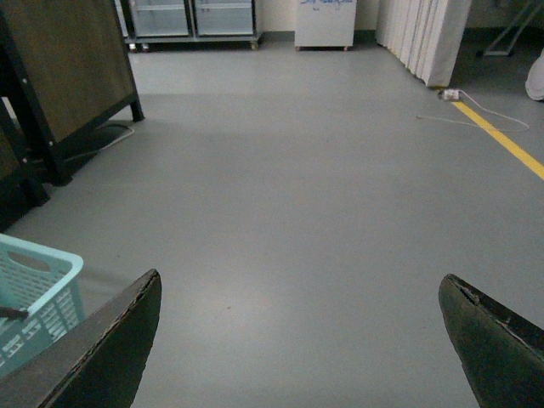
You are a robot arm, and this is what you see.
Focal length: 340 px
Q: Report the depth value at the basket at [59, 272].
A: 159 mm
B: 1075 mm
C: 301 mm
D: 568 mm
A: D
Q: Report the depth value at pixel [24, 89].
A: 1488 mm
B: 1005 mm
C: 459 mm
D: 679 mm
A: B
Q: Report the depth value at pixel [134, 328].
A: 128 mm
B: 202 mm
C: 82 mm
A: C
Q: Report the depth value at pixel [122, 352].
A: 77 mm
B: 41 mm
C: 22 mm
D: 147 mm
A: A
